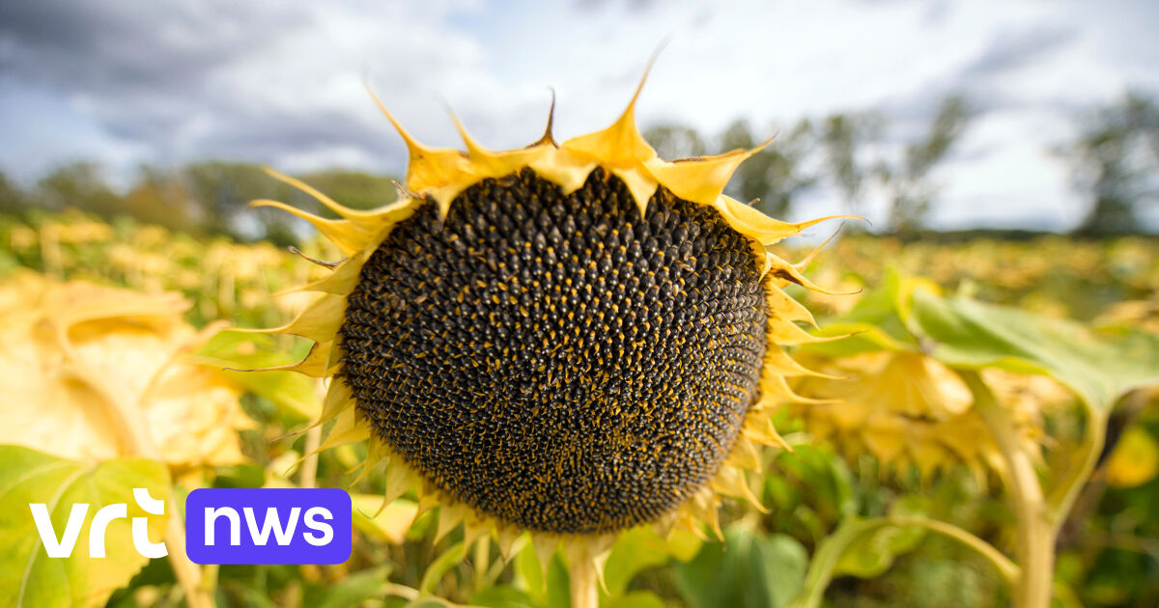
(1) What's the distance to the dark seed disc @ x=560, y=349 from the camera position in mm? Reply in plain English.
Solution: The depth is 253 mm.
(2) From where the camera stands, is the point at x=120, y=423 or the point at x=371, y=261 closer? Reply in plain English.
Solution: The point at x=371, y=261 is closest.
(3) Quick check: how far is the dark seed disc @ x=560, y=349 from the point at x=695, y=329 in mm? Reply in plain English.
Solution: It's about 59 mm.
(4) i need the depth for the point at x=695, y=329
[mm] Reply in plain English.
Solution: Estimated at 265 mm.
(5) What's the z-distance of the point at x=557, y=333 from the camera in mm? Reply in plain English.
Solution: Roughly 252 mm.
